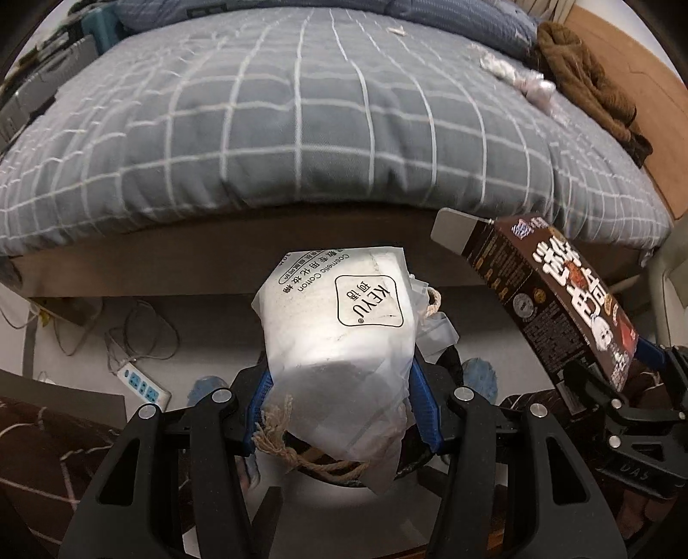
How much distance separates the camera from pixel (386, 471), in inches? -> 3.2
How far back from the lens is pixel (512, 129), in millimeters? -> 170
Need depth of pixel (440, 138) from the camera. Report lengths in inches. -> 6.3
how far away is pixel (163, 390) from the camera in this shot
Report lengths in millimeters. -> 483
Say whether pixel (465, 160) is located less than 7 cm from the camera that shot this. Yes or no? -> no
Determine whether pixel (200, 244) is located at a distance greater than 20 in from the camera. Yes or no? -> no
